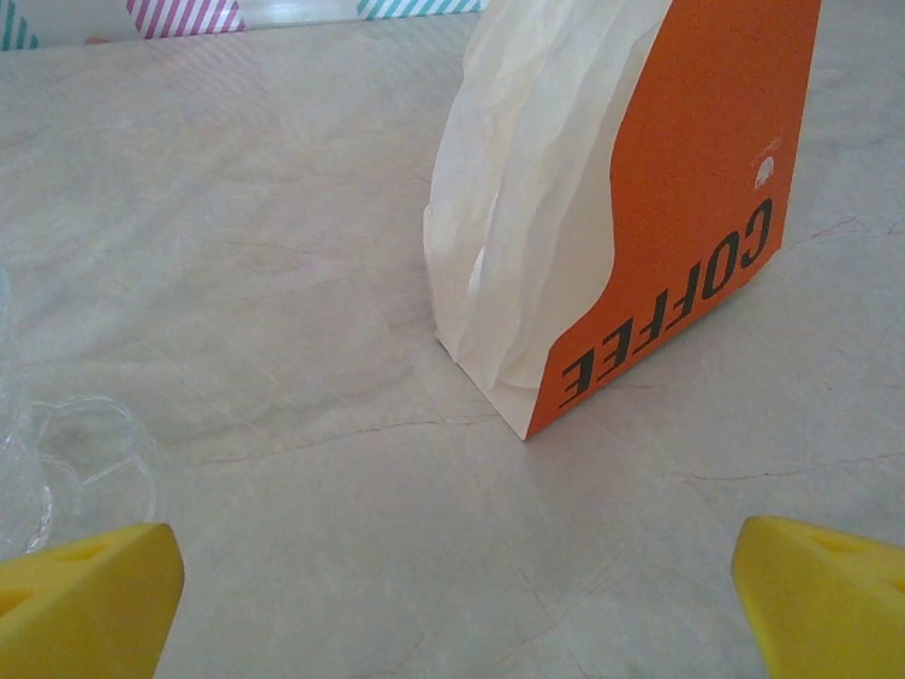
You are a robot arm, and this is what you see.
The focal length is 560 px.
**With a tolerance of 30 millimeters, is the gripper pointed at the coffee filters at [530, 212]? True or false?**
False.

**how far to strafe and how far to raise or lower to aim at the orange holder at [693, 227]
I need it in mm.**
68 millimeters to the right, then 32 millimeters up.

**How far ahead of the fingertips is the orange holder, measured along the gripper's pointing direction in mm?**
87 millimeters.

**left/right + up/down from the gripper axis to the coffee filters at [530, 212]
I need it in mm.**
21 millimeters to the right, then 38 millimeters up.

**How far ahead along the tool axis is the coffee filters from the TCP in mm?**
81 millimeters.

